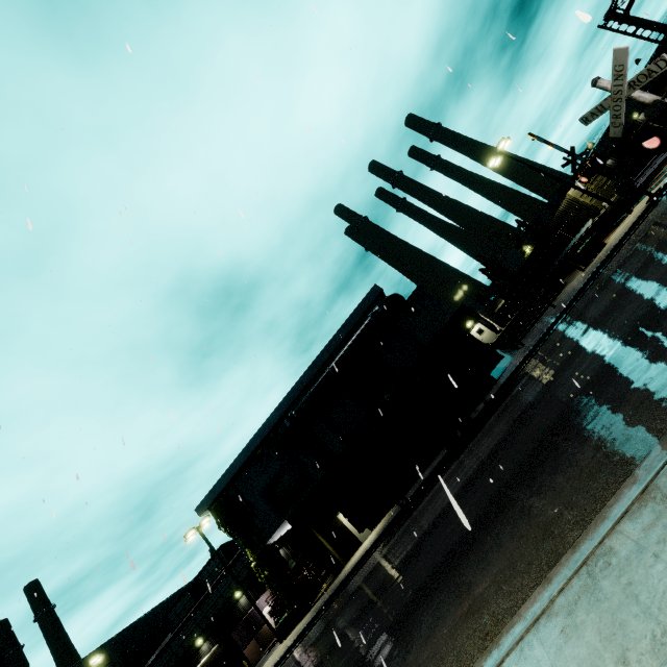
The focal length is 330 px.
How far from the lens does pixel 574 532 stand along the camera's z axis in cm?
425

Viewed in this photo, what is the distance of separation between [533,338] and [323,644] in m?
19.0

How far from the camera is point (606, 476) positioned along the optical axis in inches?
177

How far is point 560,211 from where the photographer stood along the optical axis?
27234 millimetres

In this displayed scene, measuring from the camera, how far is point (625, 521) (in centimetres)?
319

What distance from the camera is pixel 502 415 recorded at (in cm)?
1357

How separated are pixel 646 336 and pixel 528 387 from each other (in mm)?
6846

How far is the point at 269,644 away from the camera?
109ft

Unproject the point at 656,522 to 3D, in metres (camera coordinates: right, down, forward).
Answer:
(2.78, 1.63, 2.88)

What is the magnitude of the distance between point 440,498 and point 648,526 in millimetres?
10933

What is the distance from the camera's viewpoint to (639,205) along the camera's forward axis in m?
21.2

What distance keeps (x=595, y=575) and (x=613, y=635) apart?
2.06 feet

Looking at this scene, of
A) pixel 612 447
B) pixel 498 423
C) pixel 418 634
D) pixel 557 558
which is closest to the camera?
pixel 557 558

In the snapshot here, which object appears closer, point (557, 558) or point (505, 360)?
point (557, 558)

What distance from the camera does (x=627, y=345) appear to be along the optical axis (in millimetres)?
7137

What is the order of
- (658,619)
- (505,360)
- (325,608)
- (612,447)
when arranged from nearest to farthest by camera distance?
(658,619) → (612,447) → (325,608) → (505,360)

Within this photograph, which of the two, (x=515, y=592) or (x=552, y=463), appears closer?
(x=515, y=592)

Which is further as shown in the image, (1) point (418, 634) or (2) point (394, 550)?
(2) point (394, 550)

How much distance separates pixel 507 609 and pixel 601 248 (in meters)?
25.0

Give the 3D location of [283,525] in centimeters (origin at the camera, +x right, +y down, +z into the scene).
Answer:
(-377, 1464, 2539)

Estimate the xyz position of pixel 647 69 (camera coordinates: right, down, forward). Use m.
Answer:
(3.31, -2.78, 3.51)

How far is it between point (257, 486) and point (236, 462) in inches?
99.9

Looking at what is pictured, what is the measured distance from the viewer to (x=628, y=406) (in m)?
5.28
